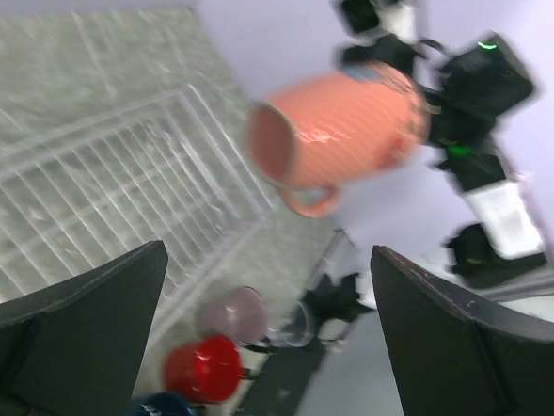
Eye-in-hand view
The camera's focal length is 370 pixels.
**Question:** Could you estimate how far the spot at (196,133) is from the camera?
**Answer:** 769 millimeters

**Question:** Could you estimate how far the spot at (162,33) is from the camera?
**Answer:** 805 millimeters

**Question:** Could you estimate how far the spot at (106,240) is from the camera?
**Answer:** 549 millimeters

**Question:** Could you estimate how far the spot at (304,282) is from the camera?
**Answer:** 847 millimeters

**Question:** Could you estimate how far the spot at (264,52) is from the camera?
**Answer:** 912 millimeters

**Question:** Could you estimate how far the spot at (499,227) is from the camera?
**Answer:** 463 millimeters

